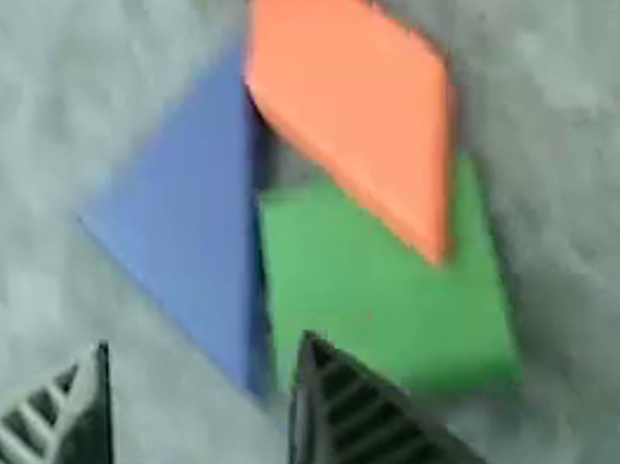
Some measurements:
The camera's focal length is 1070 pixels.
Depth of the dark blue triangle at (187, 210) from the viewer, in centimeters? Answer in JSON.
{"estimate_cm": 17.7}
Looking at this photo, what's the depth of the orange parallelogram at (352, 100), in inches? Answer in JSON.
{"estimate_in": 6.8}
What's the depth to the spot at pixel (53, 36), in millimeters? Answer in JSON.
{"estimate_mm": 203}
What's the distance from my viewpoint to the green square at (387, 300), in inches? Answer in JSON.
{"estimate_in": 6.4}
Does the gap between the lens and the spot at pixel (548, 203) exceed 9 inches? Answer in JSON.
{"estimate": false}
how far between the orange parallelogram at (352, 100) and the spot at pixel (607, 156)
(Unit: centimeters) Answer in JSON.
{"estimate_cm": 4.0}
